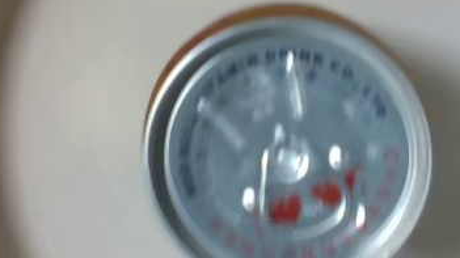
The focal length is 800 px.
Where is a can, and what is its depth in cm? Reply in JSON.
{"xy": [288, 155], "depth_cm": 16.9}
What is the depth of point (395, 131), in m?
0.168
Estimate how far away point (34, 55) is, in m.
0.247
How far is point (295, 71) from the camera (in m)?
0.165
